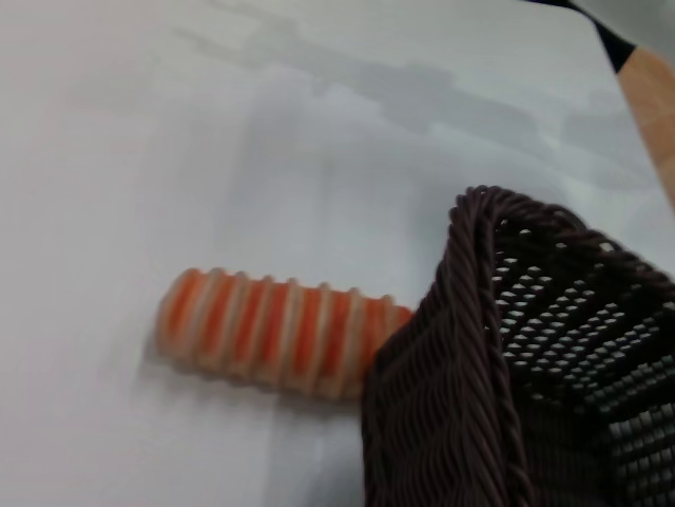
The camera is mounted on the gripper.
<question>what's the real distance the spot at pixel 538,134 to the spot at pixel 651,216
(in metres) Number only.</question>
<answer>0.131</answer>
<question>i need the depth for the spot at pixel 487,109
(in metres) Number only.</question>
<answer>0.657</answer>
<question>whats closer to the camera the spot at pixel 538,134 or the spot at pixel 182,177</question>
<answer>spot at pixel 182,177</answer>
